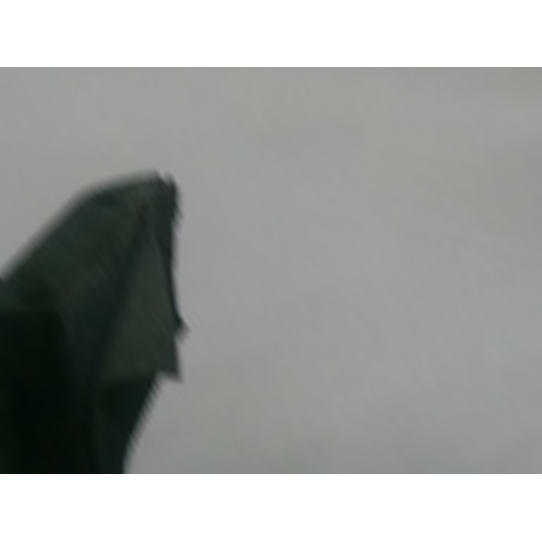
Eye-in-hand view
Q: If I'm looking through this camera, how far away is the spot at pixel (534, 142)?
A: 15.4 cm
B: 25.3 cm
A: B
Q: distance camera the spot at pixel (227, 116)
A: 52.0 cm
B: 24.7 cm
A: B
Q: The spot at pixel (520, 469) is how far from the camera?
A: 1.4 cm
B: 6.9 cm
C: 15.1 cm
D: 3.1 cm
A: C
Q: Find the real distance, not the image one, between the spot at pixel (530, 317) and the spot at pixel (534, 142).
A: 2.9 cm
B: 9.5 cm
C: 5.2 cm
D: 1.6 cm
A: B
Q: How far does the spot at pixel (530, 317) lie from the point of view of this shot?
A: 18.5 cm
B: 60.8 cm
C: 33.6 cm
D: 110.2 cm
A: A
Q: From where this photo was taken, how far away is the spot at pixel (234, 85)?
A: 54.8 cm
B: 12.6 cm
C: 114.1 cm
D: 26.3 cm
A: D
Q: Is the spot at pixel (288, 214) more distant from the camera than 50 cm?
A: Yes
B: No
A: B
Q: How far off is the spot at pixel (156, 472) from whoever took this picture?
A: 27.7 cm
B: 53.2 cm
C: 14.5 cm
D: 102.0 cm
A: C
